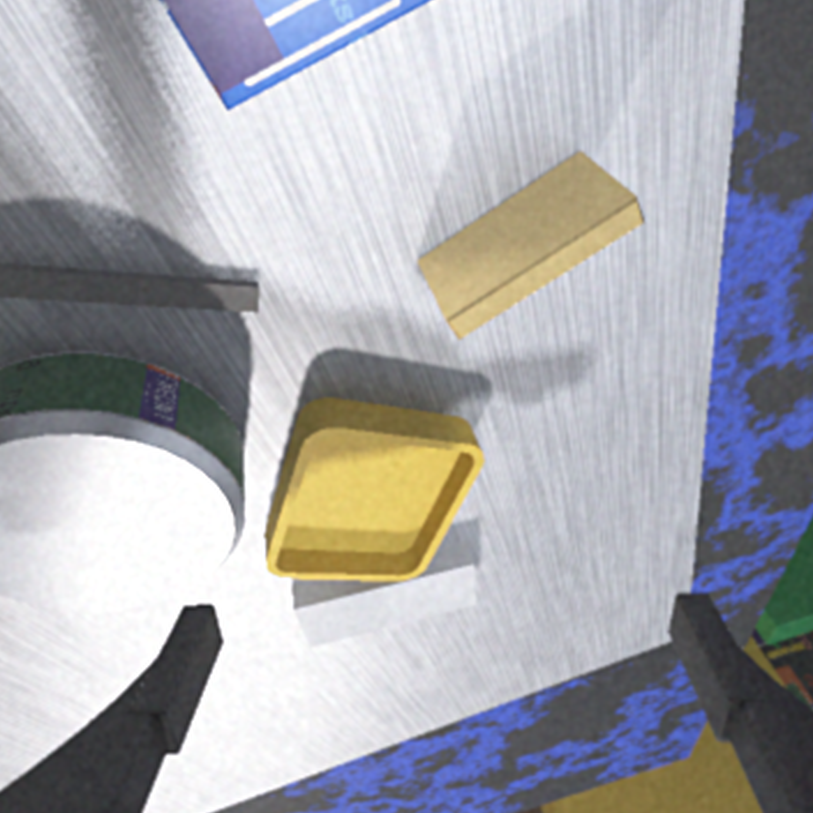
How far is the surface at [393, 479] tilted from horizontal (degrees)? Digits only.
0
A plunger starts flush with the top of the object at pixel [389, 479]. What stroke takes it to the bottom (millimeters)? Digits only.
12
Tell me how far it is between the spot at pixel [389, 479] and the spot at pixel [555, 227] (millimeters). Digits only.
118
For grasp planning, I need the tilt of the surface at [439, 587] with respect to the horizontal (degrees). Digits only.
0
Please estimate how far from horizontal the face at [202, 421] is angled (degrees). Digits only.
90
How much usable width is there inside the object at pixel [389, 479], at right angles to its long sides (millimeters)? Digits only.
61
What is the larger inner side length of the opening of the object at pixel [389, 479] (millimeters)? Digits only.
73
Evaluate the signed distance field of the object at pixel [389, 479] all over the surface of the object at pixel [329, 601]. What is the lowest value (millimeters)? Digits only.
5
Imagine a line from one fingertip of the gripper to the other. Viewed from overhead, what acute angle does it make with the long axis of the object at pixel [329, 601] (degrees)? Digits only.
3
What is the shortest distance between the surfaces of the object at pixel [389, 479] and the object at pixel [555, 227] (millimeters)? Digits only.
50
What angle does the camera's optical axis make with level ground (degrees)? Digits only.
49
